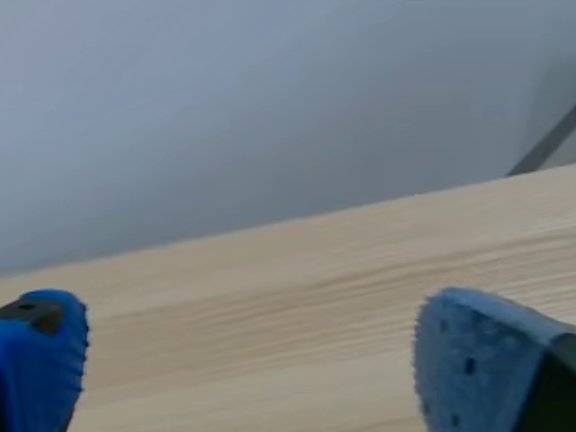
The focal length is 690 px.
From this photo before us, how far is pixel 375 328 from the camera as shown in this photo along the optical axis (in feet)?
1.392

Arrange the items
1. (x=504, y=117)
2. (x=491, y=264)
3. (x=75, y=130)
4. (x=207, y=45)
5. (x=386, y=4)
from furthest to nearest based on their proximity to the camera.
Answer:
(x=504, y=117) → (x=386, y=4) → (x=207, y=45) → (x=75, y=130) → (x=491, y=264)

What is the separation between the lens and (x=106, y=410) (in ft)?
1.258

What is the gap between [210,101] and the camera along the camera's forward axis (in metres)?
0.835

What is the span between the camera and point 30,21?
60.6 cm

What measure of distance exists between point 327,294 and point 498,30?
1044 millimetres

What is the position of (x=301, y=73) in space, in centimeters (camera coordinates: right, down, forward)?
(1.4, -18.9, 95.3)

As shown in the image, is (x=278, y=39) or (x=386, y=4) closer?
(x=278, y=39)

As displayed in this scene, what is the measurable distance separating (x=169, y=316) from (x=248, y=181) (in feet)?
1.683

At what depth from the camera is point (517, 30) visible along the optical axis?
55.80 inches

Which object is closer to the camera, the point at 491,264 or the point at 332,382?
the point at 332,382

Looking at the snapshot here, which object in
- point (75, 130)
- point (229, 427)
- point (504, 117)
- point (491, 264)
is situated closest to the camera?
point (229, 427)

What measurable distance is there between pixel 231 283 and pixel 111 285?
0.284 ft

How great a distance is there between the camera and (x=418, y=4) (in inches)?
43.96

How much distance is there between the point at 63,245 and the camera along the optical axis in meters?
0.726

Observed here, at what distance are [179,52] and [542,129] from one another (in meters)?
1.204

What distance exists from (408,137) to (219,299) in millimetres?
853

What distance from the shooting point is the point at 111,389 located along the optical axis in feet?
1.298

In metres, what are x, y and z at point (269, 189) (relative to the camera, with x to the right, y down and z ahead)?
(-0.028, -0.035, 0.988)

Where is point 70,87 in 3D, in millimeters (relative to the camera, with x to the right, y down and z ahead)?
(-214, -126, 664)

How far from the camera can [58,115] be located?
0.663m

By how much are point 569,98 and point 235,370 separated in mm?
1599

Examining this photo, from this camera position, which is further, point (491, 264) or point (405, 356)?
point (491, 264)
